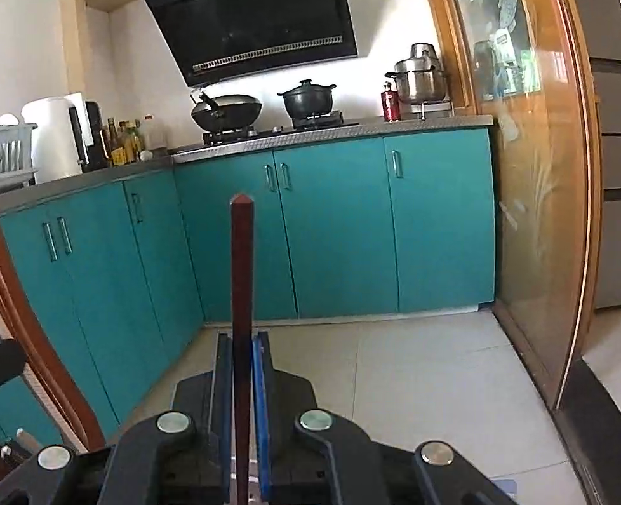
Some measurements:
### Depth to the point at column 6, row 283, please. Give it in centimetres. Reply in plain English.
The estimated depth of the point at column 6, row 283 from the camera is 29 cm.

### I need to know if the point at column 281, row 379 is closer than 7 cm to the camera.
nope

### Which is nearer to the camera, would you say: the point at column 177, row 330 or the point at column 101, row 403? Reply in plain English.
Out of the point at column 177, row 330 and the point at column 101, row 403, closest to the camera is the point at column 101, row 403.

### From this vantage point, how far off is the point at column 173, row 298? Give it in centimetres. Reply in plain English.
The point at column 173, row 298 appears at a camera distance of 142 cm.

